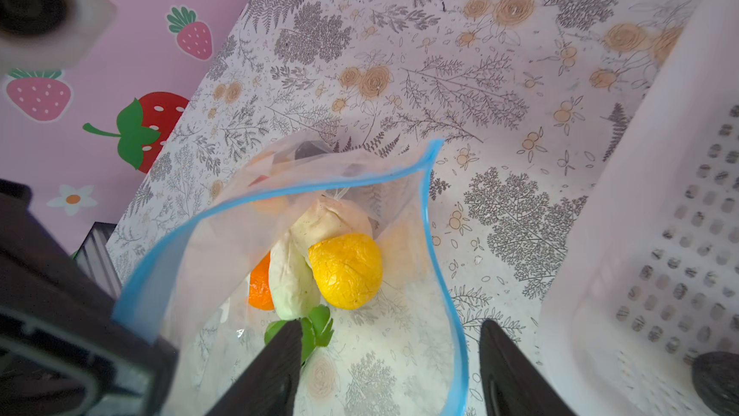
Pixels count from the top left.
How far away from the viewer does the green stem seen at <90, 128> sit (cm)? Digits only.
51.2
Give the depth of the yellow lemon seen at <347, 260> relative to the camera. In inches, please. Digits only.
8.6
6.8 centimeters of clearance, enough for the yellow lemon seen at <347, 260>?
yes
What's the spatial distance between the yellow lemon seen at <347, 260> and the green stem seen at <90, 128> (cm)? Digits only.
59.6
